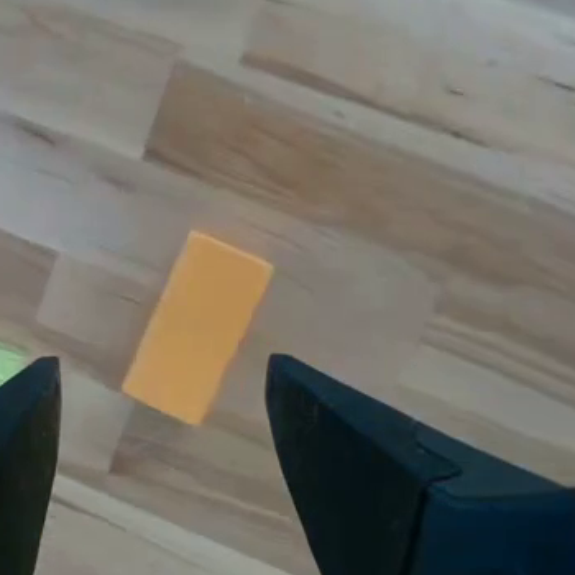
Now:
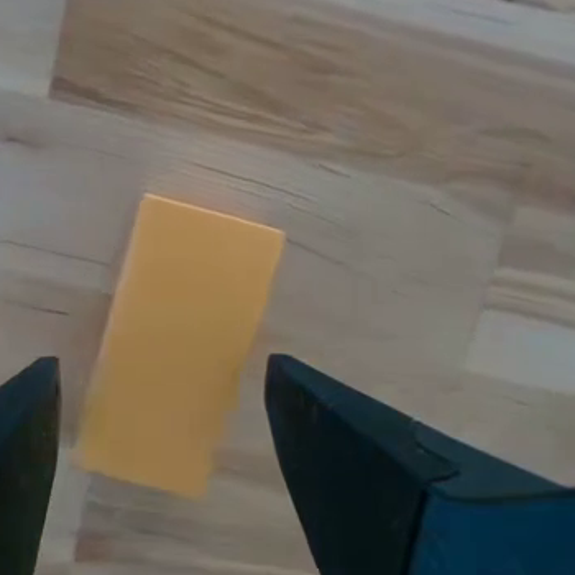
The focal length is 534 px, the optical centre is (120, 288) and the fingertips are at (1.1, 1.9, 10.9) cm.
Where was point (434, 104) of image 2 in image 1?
[401, 198]
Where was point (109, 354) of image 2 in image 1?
[153, 330]
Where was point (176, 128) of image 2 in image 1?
[222, 191]
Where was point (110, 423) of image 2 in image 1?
[149, 368]
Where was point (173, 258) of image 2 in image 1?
[203, 272]
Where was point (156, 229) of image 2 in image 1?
[195, 253]
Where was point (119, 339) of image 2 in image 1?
[161, 322]
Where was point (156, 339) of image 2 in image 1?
[185, 320]
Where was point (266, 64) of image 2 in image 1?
[288, 158]
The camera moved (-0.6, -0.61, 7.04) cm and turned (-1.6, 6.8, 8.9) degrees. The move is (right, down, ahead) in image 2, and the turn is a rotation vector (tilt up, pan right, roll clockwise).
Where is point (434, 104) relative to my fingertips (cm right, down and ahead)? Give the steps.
Same point in image 1: (401, 198)
Lens distortion: small
Corrected for the turn = (401, 198) rotated by (1.6, -6.8, -8.9) degrees = (309, 152)
Disparity in x = 309 - 434 = -125 px
Pixels from centre = 309 - 120 = 189 px
Depth = (focal length * move right - pixels from centre * move ahead) / disparity = (534 * (-0.6) - 189 * 7.04) / (-125) = (-320.4 - 1330.56) / (-125) = -1650.96 / (-125) = 13.2 cm
Right of the camera = (x - centre x) * depth / focal length = (434 - 120) * 13.2 / 534 = 7.8 cm
Down from the camera = (y - centre y) * depth / focal length = (104 - 288) * 13.2 / 534 = -4.5 cm
From the fingertips = (right, down, depth) - fingertips = (7.8, -4.5, 13.2) - (1.1, 1.9, 10.9) = (6.7, -6.4, 2.3) cm
Between the fingers? no
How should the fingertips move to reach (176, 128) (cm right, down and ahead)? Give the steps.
Same point in image 1: (222, 191)
Lens distortion: small
Corrected for the turn = (222, 191) rotated by (1.6, -6.8, -8.9) degrees = (141, 167)
Disparity in y = 167 - 128 = 39 px
Pixels from centre = 167 - 288 = -121 px
Depth = (focal length * move down - pixels from centre * move ahead) / disparity = (534 * (-0.61) - (-121) * 7.04) / 39 = (-325.74 - (-851.84)) / 39 = 526.1 / 39 = 13.5 cm
Right of the camera = (x - centre x) * depth / focal length = (176 - 120) * 13.5 / 534 = 1.4 cm
Down from the camera = (y - centre y) * depth / focal length = (128 - 288) * 13.5 / 534 = -4.0 cm
From the fingertips = (right, down, depth) - fingertips = (1.4, -4.0, 13.5) - (1.1, 1.9, 10.9) = (0.3, -5.9, 2.6) cm
Between the fingers? no
